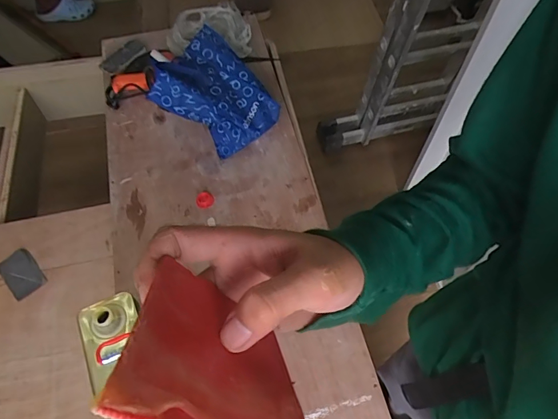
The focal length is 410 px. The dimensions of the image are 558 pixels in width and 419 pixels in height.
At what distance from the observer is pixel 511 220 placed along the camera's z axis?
0.346m

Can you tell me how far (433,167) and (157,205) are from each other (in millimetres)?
807

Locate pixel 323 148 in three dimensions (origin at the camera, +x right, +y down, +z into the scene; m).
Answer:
(0.178, -0.241, 1.629)

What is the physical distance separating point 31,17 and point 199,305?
6.475ft

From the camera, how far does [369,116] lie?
1522mm

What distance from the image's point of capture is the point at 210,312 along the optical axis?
0.198m

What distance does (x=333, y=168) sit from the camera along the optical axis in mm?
1617

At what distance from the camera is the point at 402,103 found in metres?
1.506

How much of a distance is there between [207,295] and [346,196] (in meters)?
1.404

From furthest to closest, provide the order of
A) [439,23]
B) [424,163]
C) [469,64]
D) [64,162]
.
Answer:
[439,23]
[64,162]
[424,163]
[469,64]

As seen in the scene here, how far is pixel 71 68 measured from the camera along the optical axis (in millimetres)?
1165

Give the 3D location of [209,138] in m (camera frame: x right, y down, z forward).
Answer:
(-0.182, -0.185, 1.074)

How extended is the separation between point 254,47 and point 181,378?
3.924 ft

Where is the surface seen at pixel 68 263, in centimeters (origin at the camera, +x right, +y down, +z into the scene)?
(-48.8, 12.5, 95.4)

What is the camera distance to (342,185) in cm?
158.7

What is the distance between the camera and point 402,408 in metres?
0.753

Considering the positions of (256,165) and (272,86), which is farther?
(272,86)

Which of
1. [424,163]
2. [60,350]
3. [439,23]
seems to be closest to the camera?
[60,350]

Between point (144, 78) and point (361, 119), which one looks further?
point (361, 119)

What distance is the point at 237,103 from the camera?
102.7 cm

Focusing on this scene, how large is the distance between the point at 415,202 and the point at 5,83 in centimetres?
133.4

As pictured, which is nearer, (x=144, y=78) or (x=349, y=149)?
(x=144, y=78)

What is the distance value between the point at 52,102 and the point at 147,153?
0.471m
